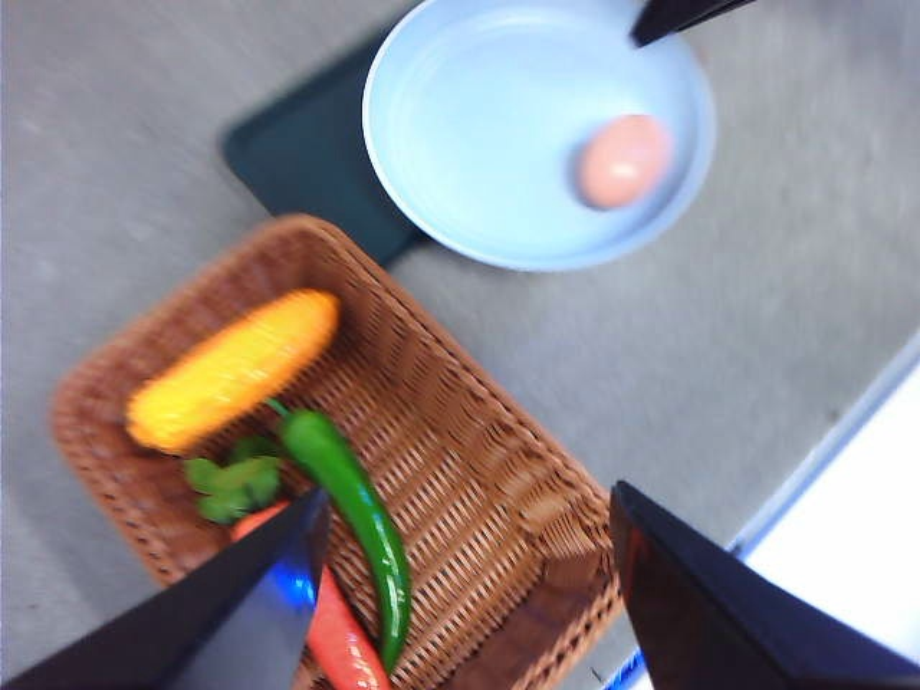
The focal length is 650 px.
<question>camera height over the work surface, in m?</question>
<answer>0.418 m</answer>
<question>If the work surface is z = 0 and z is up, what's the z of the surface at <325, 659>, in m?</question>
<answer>0.043 m</answer>
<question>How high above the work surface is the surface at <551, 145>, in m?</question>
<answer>0.045 m</answer>
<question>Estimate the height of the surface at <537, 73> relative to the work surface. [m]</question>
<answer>0.054 m</answer>
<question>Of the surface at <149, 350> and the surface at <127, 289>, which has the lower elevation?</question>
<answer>The surface at <127, 289></answer>
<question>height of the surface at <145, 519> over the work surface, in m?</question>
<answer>0.063 m</answer>
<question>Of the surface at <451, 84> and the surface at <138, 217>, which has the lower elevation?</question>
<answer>The surface at <138, 217></answer>
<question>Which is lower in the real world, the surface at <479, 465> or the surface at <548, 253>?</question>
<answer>The surface at <479, 465></answer>
